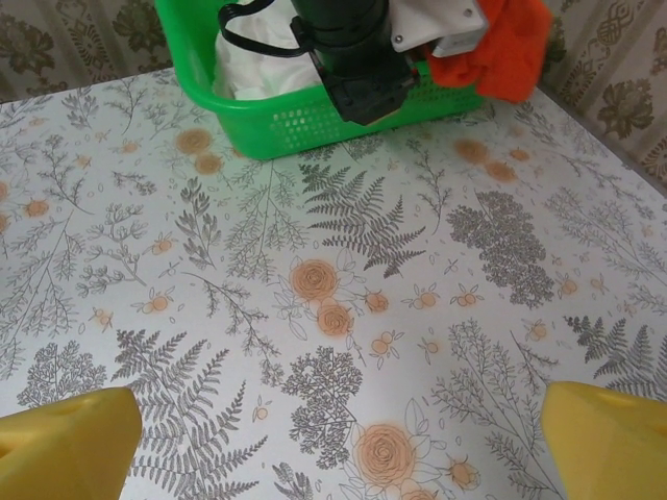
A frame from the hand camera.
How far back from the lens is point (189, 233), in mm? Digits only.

374

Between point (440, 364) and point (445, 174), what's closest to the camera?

point (440, 364)

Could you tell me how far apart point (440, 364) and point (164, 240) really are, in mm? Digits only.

262

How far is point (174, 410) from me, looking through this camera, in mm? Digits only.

290

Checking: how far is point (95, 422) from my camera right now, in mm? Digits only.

78

